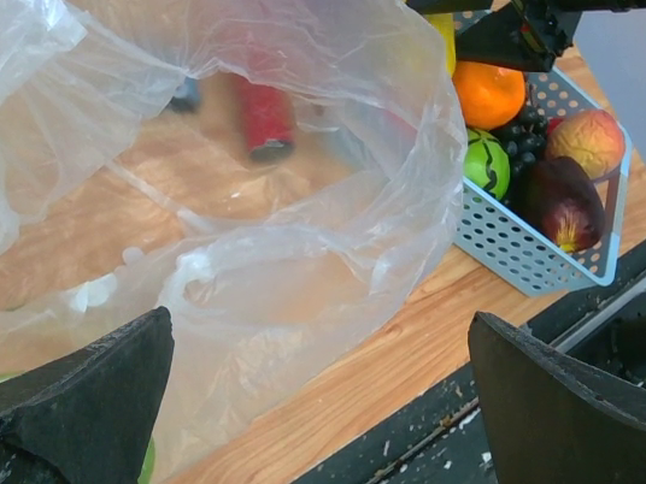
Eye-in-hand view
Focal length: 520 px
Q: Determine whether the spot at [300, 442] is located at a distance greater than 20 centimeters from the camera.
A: yes
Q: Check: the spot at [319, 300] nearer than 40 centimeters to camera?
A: yes
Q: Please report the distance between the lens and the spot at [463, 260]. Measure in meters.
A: ~0.498 meters
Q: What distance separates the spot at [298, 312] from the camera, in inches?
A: ~10.0 inches
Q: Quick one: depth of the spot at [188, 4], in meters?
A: ~0.288 meters
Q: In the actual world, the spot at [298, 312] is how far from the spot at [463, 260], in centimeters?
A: ~28.5 centimeters
